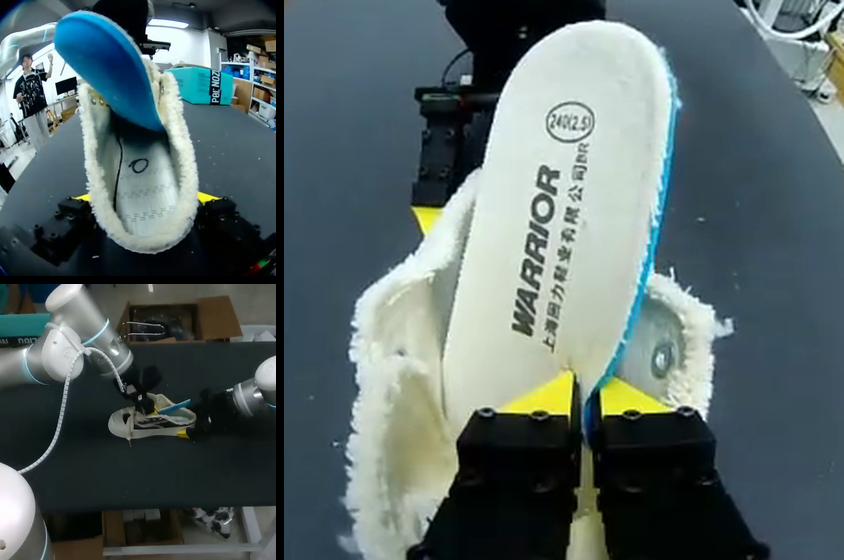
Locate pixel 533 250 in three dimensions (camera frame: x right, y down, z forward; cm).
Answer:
(-1.0, -0.9, 11.9)

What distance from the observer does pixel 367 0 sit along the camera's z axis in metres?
0.347

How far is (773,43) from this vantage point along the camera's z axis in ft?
3.878

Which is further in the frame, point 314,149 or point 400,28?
point 400,28

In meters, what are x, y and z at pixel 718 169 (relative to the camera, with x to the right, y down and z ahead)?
(0.106, -0.074, 0.243)

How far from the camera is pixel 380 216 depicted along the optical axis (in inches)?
8.55

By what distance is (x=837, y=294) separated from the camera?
0.682ft

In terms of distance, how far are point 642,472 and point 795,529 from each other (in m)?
0.162

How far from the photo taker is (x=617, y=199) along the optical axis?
0.105m

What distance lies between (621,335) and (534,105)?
3.14 inches

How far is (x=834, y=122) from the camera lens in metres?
1.426

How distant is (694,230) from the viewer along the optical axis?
8.76 inches

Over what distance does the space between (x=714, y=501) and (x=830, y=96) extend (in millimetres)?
2111

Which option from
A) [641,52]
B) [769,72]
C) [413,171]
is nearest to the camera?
[641,52]

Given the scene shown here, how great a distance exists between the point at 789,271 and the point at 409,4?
0.460m

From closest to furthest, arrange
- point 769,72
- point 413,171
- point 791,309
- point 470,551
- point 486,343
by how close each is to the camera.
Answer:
point 470,551, point 486,343, point 791,309, point 413,171, point 769,72

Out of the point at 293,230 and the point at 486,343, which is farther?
the point at 293,230

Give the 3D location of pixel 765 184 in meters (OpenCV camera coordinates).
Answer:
(0.142, -0.065, 0.241)

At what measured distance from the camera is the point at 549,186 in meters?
0.118

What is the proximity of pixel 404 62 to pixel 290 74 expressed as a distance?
5.62 inches

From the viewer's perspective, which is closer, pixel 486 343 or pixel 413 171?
pixel 486 343

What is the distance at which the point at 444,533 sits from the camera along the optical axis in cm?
5.8

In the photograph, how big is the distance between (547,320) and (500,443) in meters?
0.047
